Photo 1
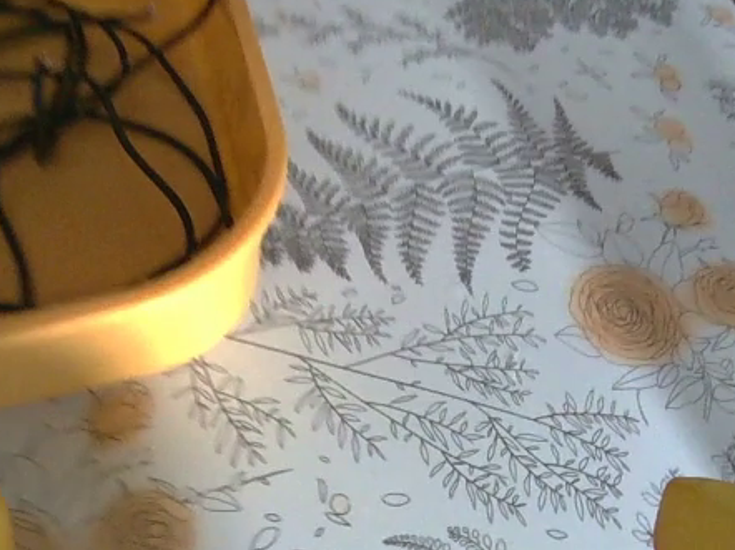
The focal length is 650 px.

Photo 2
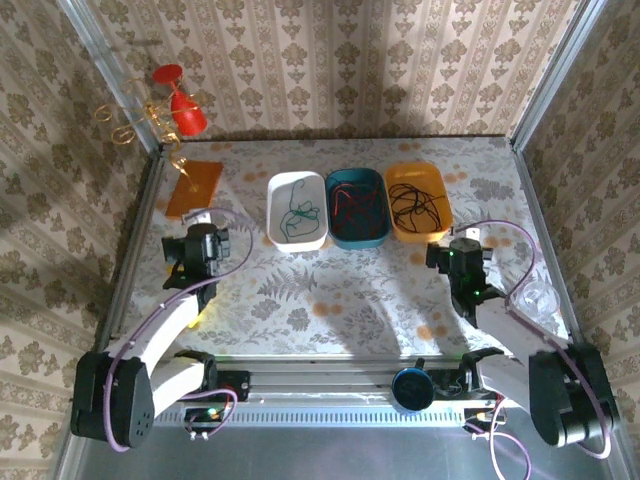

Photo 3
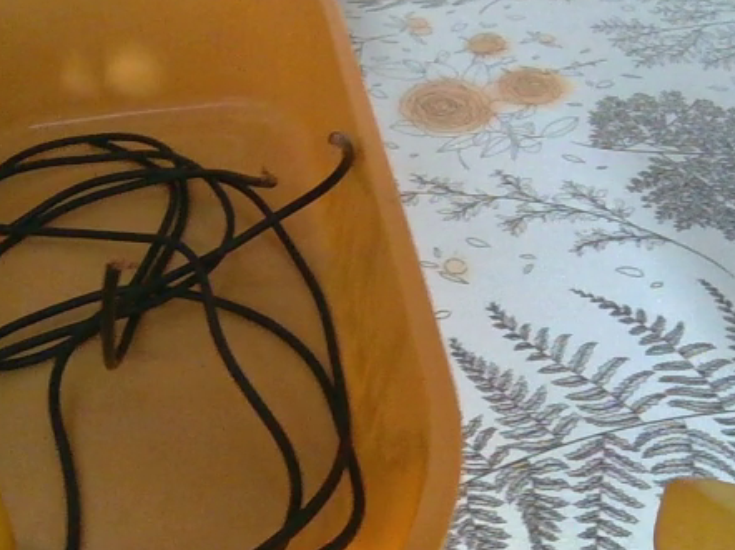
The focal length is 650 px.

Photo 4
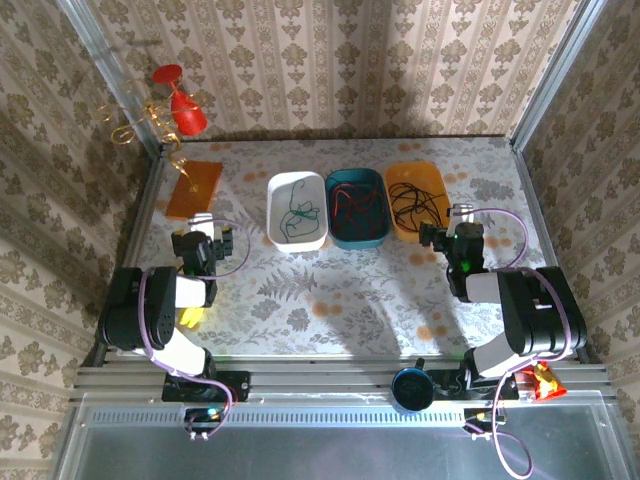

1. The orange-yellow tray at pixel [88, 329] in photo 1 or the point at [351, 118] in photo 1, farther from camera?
the point at [351, 118] in photo 1
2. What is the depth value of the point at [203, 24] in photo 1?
272 mm
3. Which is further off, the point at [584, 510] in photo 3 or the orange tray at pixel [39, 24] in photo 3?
the orange tray at pixel [39, 24] in photo 3
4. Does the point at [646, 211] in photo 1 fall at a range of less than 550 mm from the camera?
yes
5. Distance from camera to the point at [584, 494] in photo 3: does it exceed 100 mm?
yes
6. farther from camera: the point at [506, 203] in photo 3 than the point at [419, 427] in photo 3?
yes
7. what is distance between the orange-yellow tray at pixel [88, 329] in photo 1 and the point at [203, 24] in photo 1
171 mm
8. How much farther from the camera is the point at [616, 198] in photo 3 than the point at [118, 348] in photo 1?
77 mm
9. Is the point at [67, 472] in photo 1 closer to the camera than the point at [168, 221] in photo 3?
yes
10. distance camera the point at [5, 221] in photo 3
229 mm
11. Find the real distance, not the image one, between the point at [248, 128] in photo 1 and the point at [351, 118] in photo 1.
77 mm
